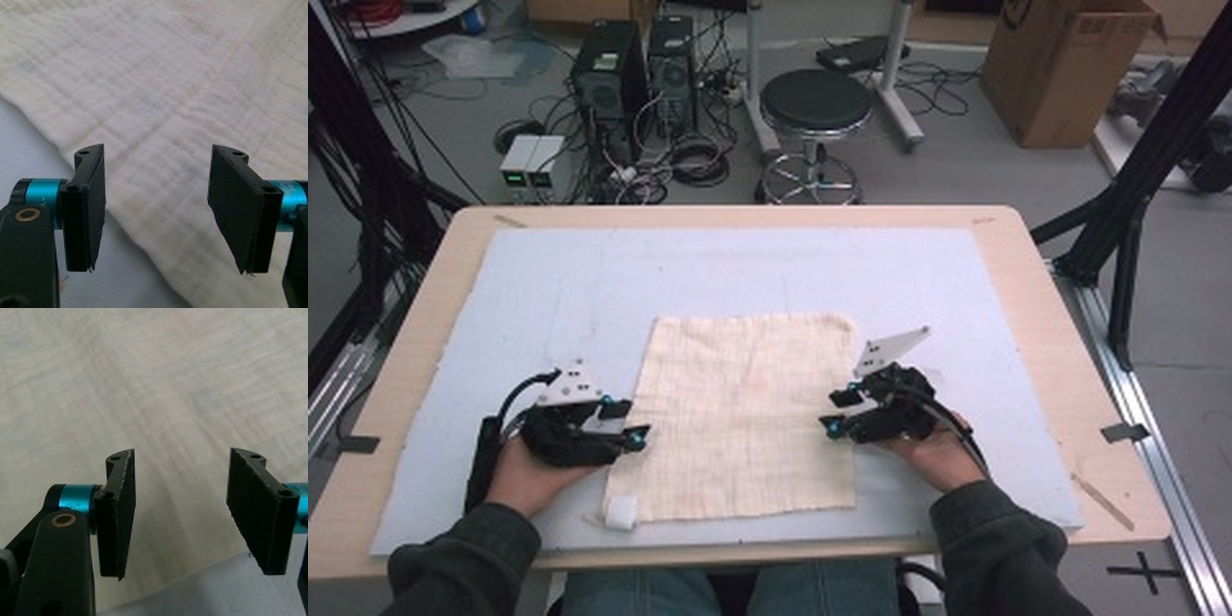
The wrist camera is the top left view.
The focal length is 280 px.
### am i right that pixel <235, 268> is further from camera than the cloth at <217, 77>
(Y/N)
N

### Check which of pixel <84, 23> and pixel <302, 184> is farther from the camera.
pixel <84, 23>

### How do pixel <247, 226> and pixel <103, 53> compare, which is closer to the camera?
pixel <247, 226>

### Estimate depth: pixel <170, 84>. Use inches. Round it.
about 6 inches

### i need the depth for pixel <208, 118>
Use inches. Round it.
about 6 inches

